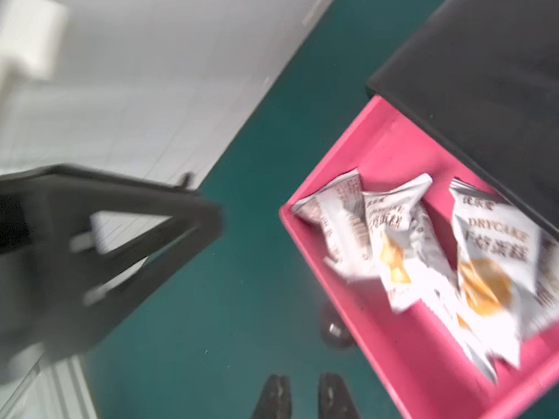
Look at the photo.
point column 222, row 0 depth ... 545 millimeters
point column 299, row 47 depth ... 592 millimeters
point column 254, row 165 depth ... 548 millimeters
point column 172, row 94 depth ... 566 millimeters
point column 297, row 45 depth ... 647 millimeters
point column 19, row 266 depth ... 139 millimeters
